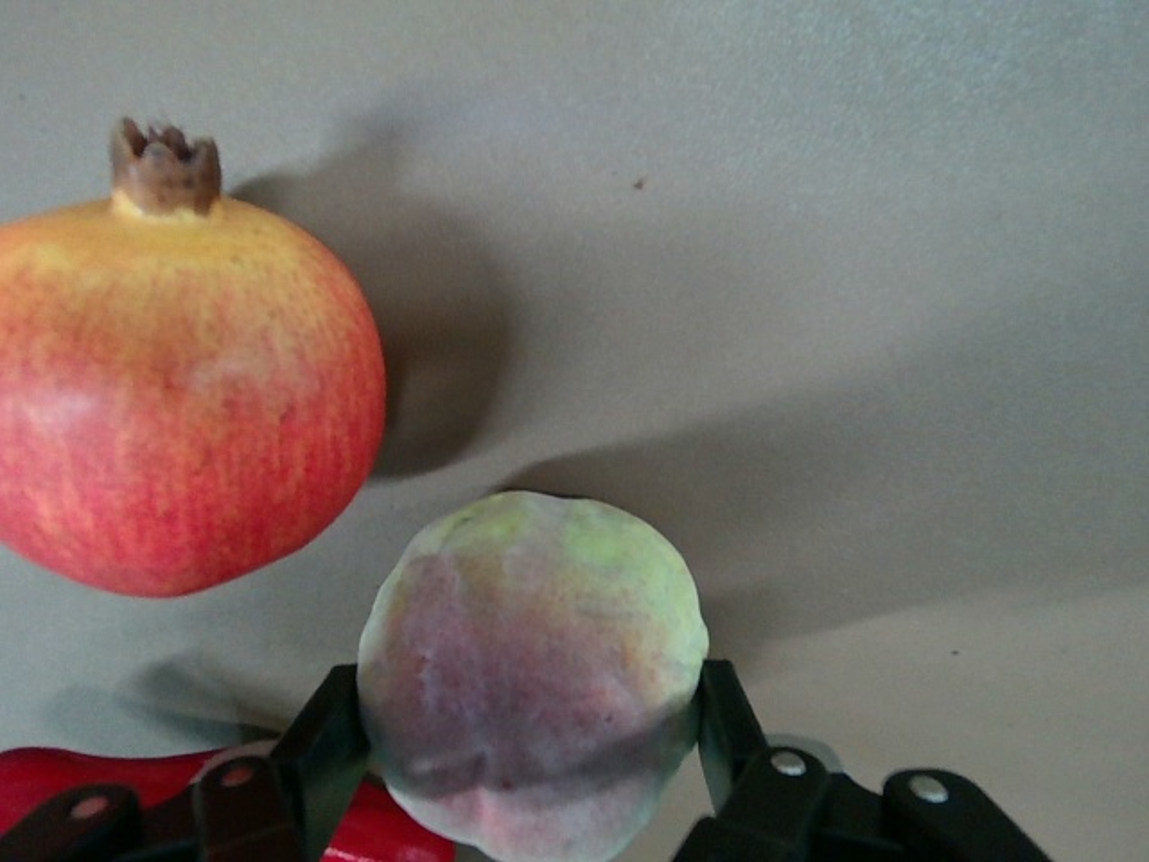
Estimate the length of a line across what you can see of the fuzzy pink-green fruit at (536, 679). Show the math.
Physical span ≈ 6.8 cm
Edge pixels: (357, 654), (692, 701)
Apparent span = sqrt((692 - 357)^2 + (701 - 654)^2) = 338 px
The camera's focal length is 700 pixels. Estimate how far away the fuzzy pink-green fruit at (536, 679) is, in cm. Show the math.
Distance from the camera = focal length * physical span / apparent span = 700 * 6.8 / 338 = 14.1 cm
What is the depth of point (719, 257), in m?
0.15
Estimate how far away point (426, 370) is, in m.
0.17
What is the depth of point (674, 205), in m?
0.15
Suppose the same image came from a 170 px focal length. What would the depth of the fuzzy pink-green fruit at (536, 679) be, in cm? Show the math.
Distance from the camera = focal length * physical span / apparent span = 170 * 6.8 / 338 = 3.4 cm
